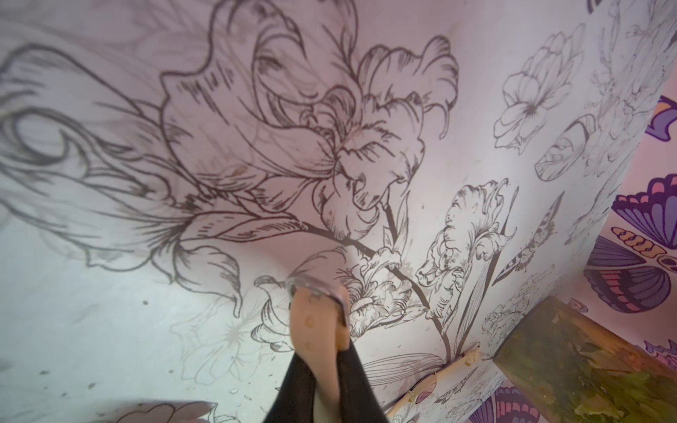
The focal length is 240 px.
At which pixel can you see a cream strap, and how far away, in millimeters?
[322,330], 73 millimeters

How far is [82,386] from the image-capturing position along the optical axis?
0.268 ft

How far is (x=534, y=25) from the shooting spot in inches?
4.05

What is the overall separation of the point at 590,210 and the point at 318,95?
1.184ft

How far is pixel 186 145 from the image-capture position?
64 mm

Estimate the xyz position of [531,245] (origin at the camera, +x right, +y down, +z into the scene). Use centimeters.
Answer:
(19.8, 3.4, 22.9)

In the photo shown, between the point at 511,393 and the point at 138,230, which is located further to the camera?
the point at 511,393

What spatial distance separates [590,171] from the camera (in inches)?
8.40

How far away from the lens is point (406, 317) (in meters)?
0.173

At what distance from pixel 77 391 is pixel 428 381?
287 millimetres

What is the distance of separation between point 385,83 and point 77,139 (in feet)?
0.282

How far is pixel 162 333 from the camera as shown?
0.284ft

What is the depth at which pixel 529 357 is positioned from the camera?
1.142 ft

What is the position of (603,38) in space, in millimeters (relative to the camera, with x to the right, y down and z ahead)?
(152, -87, 130)

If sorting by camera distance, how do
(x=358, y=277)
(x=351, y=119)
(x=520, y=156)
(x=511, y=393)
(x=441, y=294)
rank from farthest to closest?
1. (x=511, y=393)
2. (x=441, y=294)
3. (x=520, y=156)
4. (x=358, y=277)
5. (x=351, y=119)

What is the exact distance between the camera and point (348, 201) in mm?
99

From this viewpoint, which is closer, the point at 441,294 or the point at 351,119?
the point at 351,119

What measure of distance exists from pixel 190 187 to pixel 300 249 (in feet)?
0.152
